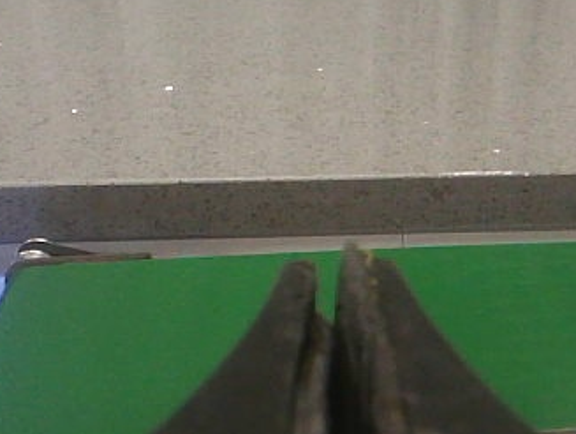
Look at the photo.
Input: Which one's nearer, the point at column 185, row 157 or the point at column 113, row 364?
Output: point at column 113, row 364
Input: How far does the camera sit from the point at column 312, row 419 (centimetres)? Digits only.
Output: 9
Input: So is the point at column 210, row 212 further from the camera than 40 cm, would you say? Yes or no?
Output: Yes
Input: Checking: how far is the point at column 312, row 419 from the point at column 185, row 157 (centimetres)? Digits only.
Output: 49
